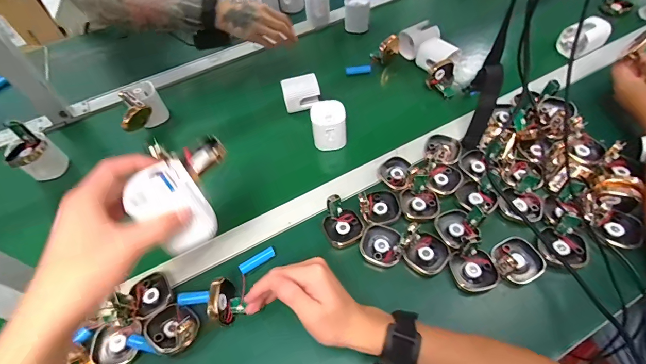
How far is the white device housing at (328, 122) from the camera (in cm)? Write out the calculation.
Endpoints: (327, 99), (327, 151)
Real size ≈ 8.5 cm
Size in the image = 151 − 99 = 52 px
Focal length ≈ 330 px
Distance = focal length × real size ÷ size in the image = 330 × 8.5 ÷ 52 = 53.9 cm
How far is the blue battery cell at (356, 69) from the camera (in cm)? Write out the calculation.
Endpoints: (345, 71), (371, 68)
Real size ≈ 5.4 cm
Size in the image = √((371 − 345)² + (71 − 68)²) = 26 px
Distance = focal length × real size ÷ size in the image = 330 × 5.4 ÷ 26 = 68.5 cm
